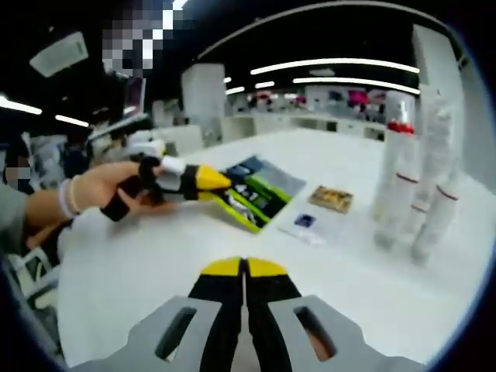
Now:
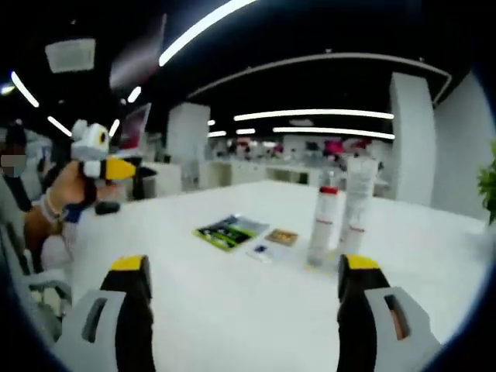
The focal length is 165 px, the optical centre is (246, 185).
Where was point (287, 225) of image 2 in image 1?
[330, 182]
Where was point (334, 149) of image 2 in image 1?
[359, 99]
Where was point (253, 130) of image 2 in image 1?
[272, 83]
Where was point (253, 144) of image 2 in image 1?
[274, 97]
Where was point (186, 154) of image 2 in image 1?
[205, 114]
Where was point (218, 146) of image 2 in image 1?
[237, 102]
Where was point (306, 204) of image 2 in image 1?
[347, 153]
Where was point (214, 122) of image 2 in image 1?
[230, 79]
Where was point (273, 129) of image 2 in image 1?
[293, 80]
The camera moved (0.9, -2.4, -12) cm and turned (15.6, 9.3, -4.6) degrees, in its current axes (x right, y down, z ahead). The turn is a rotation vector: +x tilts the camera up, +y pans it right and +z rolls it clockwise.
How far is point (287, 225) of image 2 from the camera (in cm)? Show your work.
In image 1: (330, 182)
Lens distortion: too large to triangulate
Depth: about 42.9 cm
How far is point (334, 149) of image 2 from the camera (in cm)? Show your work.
In image 1: (359, 99)
Lens distortion: too large to triangulate
Depth: about 440.1 cm
